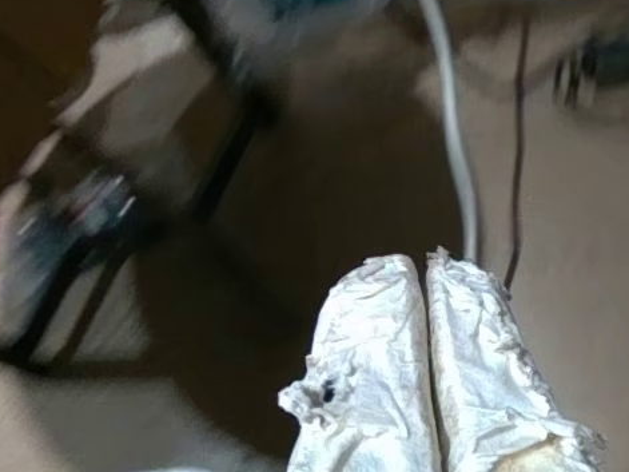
(1) Is the point at (206, 145) located more distant from the camera compared to the point at (613, 395)?
Solution: Yes
(2) I want to know how far the point at (602, 59) is from the camera. I need it in centimetres. Answer in a sentence.
Solution: The point at (602, 59) has a depth from the camera of 77.7 centimetres.
(3) How far would I have to move to get from the point at (458, 298) to the point at (489, 432) in a straight line? I need it in centimetres. Answer in a sentence.
Solution: A string stretched from the point at (458, 298) to the point at (489, 432) would measure 2.4 centimetres.
(4) Would you say the point at (359, 175) lies more than 30 centimetres from where the camera is?
Solution: Yes
(5) Which would the camera see as farther away: the point at (458, 298) or the point at (84, 336)? Answer in a sentence.
Solution: From the camera's viewpoint, the farther of the point at (458, 298) and the point at (84, 336) is the point at (84, 336).
(6) Need depth of the point at (489, 432) from the camera. I need it in centimetres. Tell me briefly.
Solution: The scene depth at the point at (489, 432) is 8.6 centimetres.
